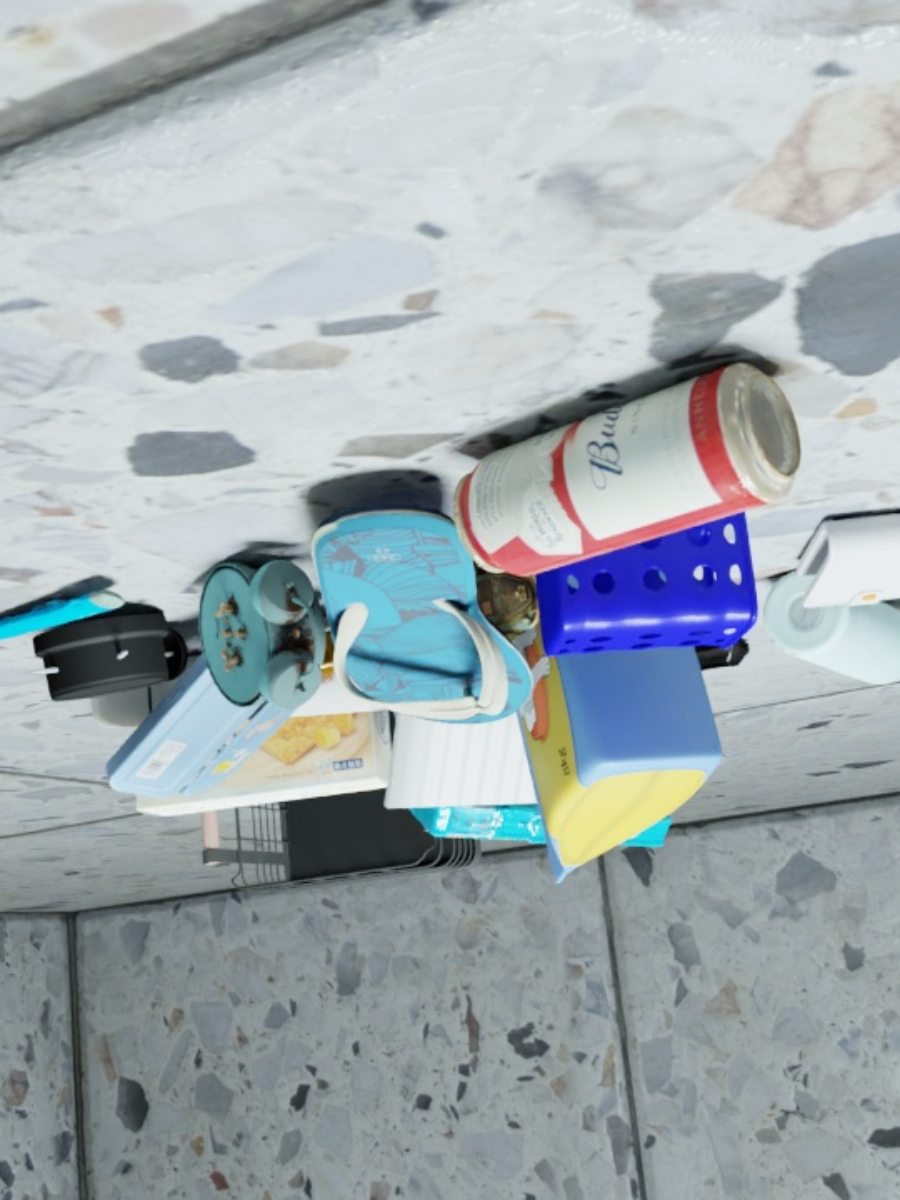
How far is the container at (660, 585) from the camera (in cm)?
90.4
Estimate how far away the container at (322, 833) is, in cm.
141.1
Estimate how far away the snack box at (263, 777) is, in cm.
125.9
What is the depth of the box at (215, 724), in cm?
109.4
